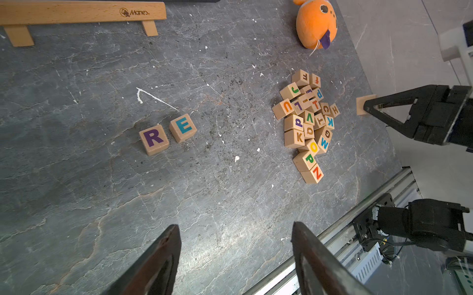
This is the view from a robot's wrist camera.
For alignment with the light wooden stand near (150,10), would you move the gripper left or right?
Left
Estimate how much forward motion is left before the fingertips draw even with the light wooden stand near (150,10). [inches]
~9.0 inches
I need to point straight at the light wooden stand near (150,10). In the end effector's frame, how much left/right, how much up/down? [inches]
Left by 4.8 inches, then up by 5.4 inches
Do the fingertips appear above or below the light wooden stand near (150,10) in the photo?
Below
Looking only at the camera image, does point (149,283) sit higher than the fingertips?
No
